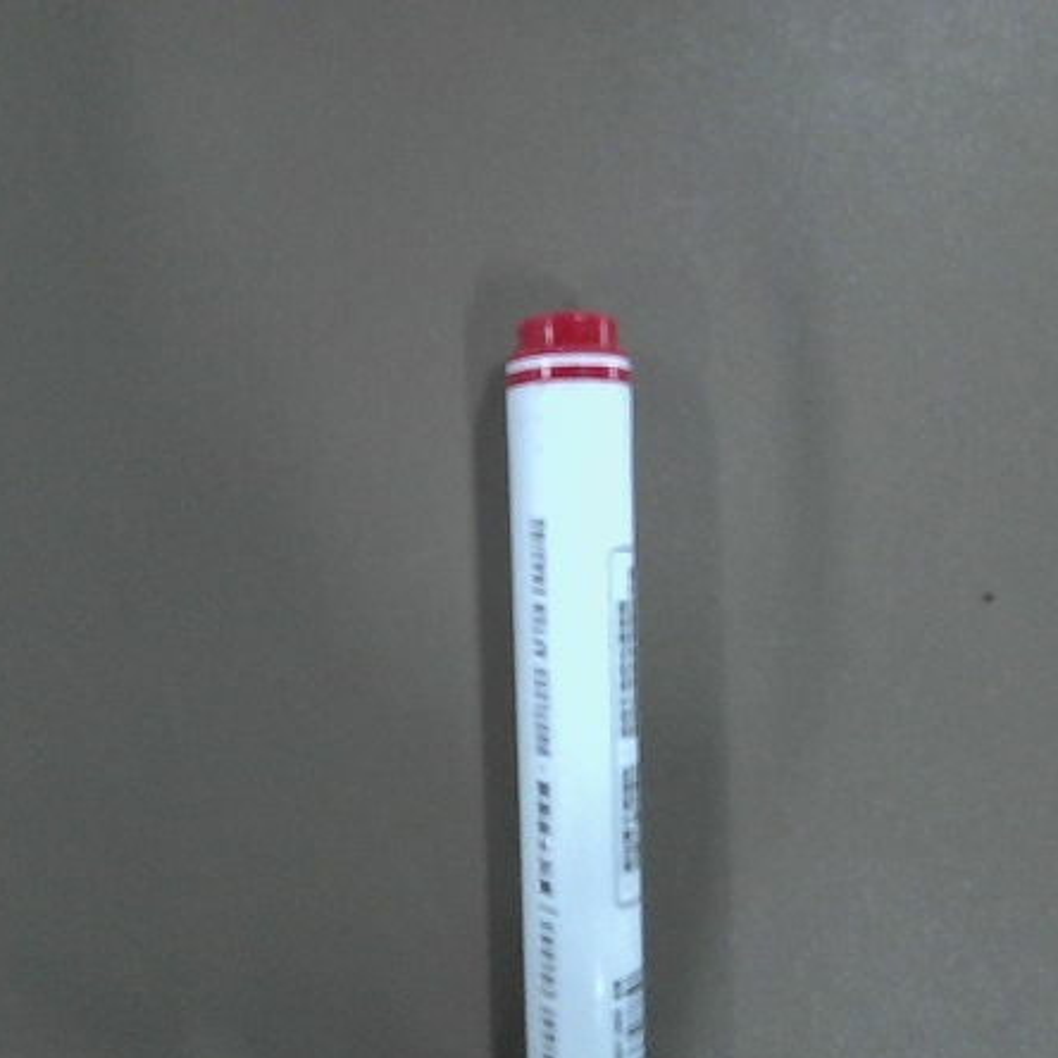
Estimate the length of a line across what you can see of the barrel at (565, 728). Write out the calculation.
Physical span ≈ 1.5 cm
Edges: (517, 729), (638, 727)
Apparent span = √((638 − 517)² + (729 − 727)²) = 121 px
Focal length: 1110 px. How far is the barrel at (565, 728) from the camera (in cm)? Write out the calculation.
Depth = focal length × physical span ÷ apparent span = 1110 × 1.5 ÷ 121 = 13.8 cm
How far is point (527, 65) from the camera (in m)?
0.151
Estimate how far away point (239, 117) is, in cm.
15.0
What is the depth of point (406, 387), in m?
0.152
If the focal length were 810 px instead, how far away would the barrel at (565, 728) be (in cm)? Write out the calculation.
Depth = focal length × physical span ÷ apparent span = 810 × 1.5 ÷ 121 = 10.0 cm
